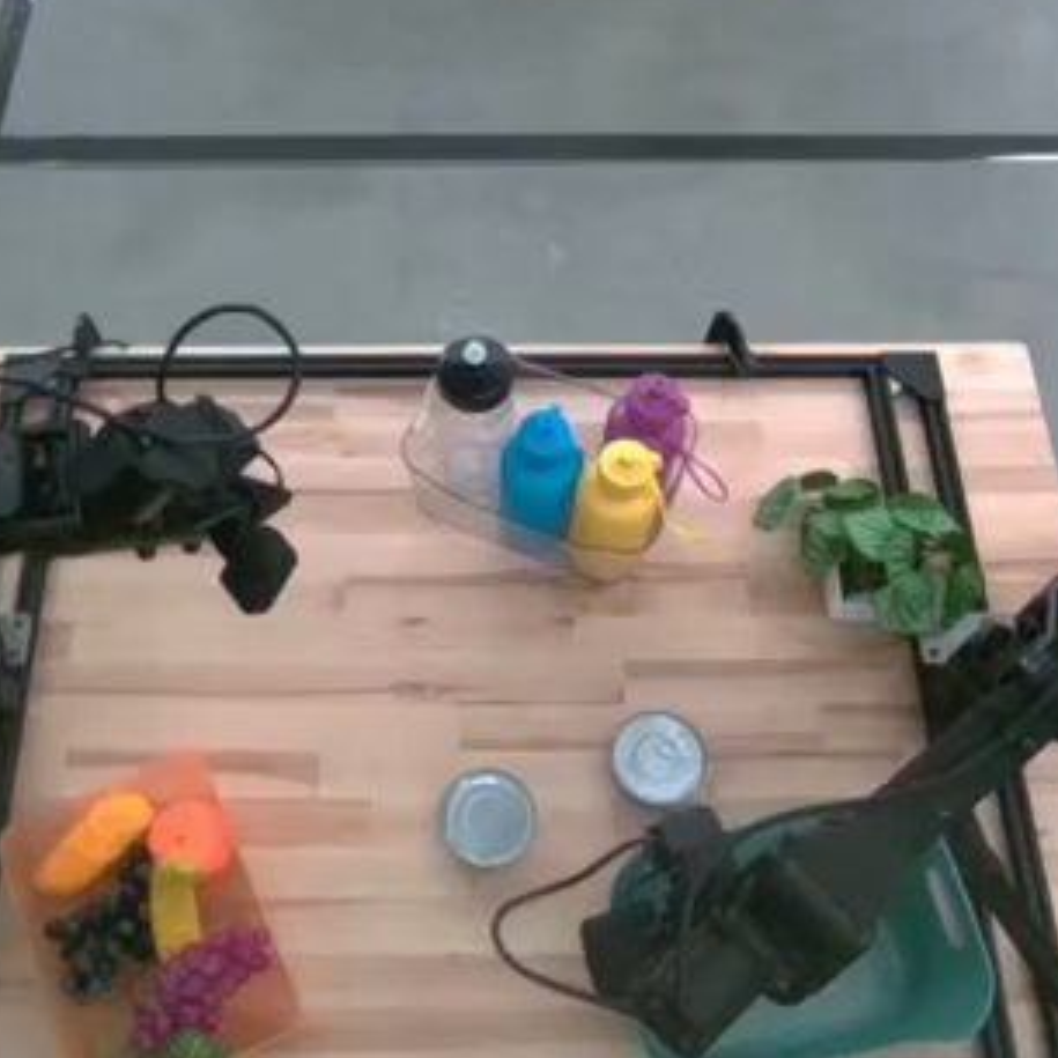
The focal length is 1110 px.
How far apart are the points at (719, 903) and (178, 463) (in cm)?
44.0
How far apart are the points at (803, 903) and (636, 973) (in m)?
0.179
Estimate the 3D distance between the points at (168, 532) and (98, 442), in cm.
11.0
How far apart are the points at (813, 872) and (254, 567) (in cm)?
41.6
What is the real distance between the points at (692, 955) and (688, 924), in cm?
9.2
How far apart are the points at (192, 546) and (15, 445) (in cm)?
16.1
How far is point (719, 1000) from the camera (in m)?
0.666
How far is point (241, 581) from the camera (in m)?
0.799
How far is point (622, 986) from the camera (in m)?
0.776
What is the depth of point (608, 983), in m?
0.777
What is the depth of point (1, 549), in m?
0.704
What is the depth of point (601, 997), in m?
0.783
